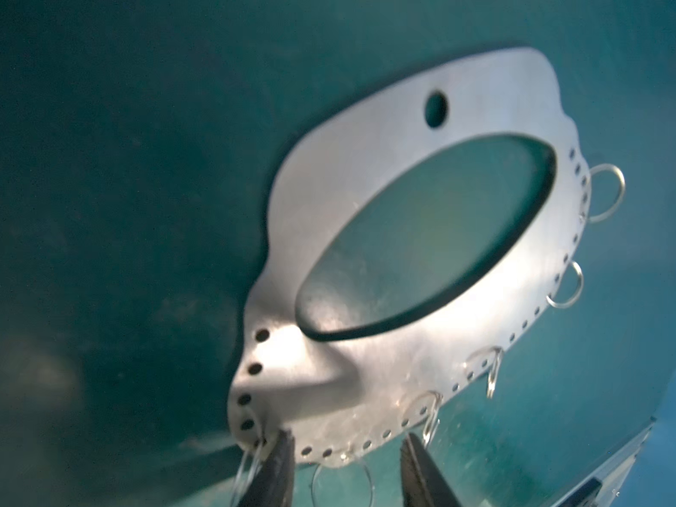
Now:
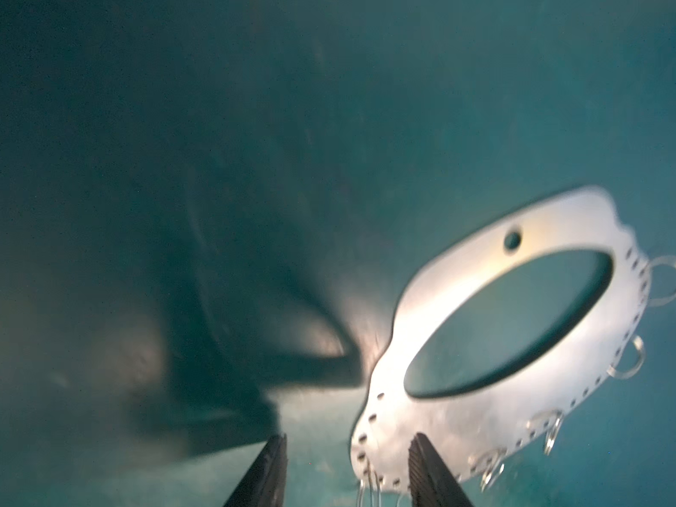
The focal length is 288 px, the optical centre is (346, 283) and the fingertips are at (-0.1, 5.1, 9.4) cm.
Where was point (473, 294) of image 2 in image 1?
[390, 184]
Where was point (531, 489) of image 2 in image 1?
[476, 438]
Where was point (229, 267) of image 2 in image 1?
out of view
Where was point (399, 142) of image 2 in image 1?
out of view
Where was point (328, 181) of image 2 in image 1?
out of view
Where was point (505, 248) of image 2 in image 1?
[427, 119]
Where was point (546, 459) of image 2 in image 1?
[489, 404]
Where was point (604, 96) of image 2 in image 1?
out of view
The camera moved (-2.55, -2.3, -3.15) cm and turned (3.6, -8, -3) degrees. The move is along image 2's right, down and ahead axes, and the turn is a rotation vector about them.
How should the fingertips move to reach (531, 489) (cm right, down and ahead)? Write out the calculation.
Same point in image 1: (476, 438)
Lens distortion: small
Corrected for the turn = (476, 438) rotated by (-3.6, 8, 3) degrees = (524, 484)
Parallax in x = 524 - 531 = -7 px, too small to triangulate
Estimated depth ≈ 18.4 cm
Right of the camera ≈ 11.9 cm
Down from the camera ≈ 12.2 cm
Offset = (right, down, depth) - fingertips = (11.9, 12.2, 18.4) - (-0.1, 5.1, 9.4) = (12.0, 7.1, 9.0) cm
If I closed now, would that point be between the fingertips? no
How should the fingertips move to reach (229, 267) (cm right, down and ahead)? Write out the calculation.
Same point in image 1: out of view, so can't triangulate
Estimated depth ≈ 7.8 cm
Right of the camera = (x - centre x) × depth / focal length = (229 - 346) × 7.8 / 288 = -3.2 cm
Down from the camera = (y - centre y) × depth / focal length = (267 - 283) × 7.8 / 288 = -0.4 cm
Offset = (right, down, depth) - fingertips = (-3.2, -0.4, 7.8) - (-0.1, 5.1, 9.4) = (-3.1, -5.5, -1.6) cm
If I closed now, would that point be between the fingertips? no
